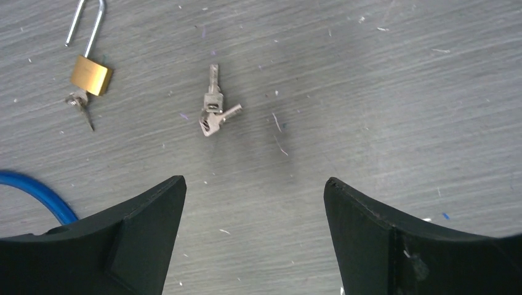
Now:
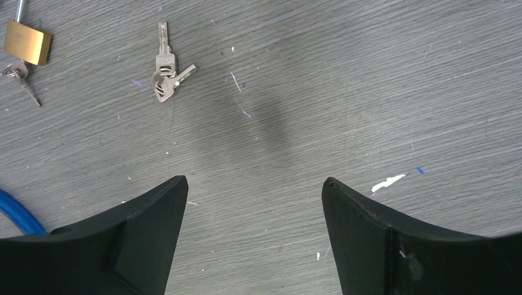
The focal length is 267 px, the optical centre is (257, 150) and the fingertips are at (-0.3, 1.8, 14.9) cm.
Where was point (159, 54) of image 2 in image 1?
[208, 92]
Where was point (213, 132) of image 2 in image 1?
[251, 166]
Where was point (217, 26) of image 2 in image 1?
[264, 71]
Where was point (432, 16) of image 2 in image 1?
[463, 76]
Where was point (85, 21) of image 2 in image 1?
[143, 59]
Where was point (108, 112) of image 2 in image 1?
[155, 140]
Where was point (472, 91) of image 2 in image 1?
[499, 146]
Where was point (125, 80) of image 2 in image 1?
[173, 113]
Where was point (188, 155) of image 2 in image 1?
[224, 186]
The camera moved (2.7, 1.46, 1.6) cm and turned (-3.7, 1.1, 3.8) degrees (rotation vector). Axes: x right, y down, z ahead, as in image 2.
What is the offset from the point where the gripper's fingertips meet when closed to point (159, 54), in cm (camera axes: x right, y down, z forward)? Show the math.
Same point in image 1: (208, 92)
Lens distortion: small
With the camera's turn undone = (208, 92) rotated by (3.7, -1.1, -3.8) degrees = (197, 77)
Parallax in x = 197 - 159 = 38 px
Pixels from centre = 197 - 257 = -60 px
Depth = (focal length * move right - pixels from centre * move ahead) / parallax = (267 * 2.7 - (-60) * 1.6) / 38 = (720.9 - (-96)) / 38 = 816.9 / 38 = 21.5 cm
Right of the camera = (x - centre x) * depth / focal length = (159 - 257) * 21.5 / 267 = -7.9 cm
Down from the camera = (y - centre y) * depth / focal length = (54 - 150) * 21.5 / 267 = -7.7 cm
Offset = (right, down, depth) - fingertips = (-7.9, -7.7, 21.5) - (-0.3, 1.8, 14.9) = (-7.6, -9.5, 6.6) cm
Between the fingers? no
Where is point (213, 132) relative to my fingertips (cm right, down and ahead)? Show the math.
Same point in image 1: (251, 166)
Lens distortion: small
With the camera's turn undone = (251, 166) rotated by (3.7, -1.1, -3.8) degrees = (246, 149)
Parallax in x = 246 - 213 = 33 px
Pixels from centre = 246 - 257 = -11 px
Depth = (focal length * move right - pixels from centre * move ahead) / parallax = (267 * 2.7 - (-11) * 1.6) / 33 = (720.9 - (-17.6)) / 33 = 738.5 / 33 = 22.4 cm
Right of the camera = (x - centre x) * depth / focal length = (213 - 257) * 22.4 / 267 = -3.7 cm
Down from the camera = (y - centre y) * depth / focal length = (132 - 150) * 22.4 / 267 = -1.5 cm
Offset = (right, down, depth) - fingertips = (-3.7, -1.5, 22.4) - (-0.3, 1.8, 14.9) = (-3.4, -3.3, 7.5) cm
Between the fingers? no
